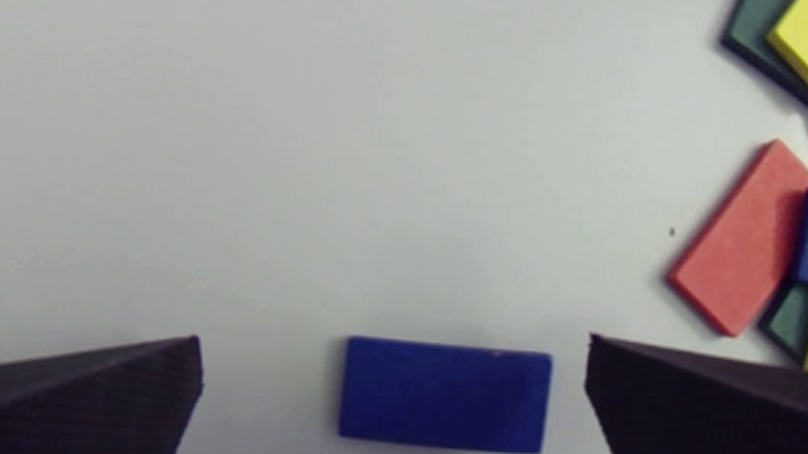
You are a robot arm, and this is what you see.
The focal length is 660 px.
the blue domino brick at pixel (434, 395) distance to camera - 129 millimeters.
